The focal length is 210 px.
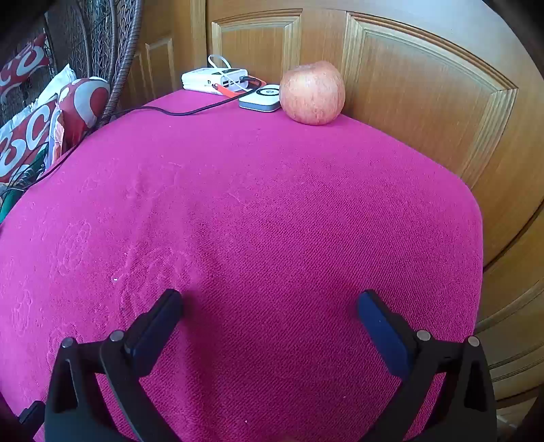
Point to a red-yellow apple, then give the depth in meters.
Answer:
(312, 92), 0.190 meters

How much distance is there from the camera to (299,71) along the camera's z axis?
0.188 meters

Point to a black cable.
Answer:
[163,110]

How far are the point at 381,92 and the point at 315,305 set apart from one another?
0.281 metres

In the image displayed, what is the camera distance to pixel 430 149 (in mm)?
208

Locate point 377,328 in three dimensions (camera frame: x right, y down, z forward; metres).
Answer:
(0.051, 0.047, 0.083)

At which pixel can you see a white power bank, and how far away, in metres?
[214, 79], 0.296 metres

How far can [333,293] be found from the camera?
116 mm

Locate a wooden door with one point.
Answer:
[425, 85]

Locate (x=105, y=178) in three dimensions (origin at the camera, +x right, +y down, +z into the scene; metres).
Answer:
(-0.192, -0.060, 0.183)

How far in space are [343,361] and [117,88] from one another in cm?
53.7

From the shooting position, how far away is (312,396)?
80mm

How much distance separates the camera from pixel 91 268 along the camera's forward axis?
118 millimetres

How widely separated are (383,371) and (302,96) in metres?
0.255

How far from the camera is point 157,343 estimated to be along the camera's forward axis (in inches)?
2.83

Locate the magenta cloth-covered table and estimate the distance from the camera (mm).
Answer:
(272,221), 147 mm

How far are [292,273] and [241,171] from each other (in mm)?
104

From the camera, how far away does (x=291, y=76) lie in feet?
0.635

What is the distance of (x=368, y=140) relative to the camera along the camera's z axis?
21.7cm

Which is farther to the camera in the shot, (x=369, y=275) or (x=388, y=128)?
(x=388, y=128)

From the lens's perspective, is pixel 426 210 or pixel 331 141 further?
pixel 331 141

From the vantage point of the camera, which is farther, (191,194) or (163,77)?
(163,77)
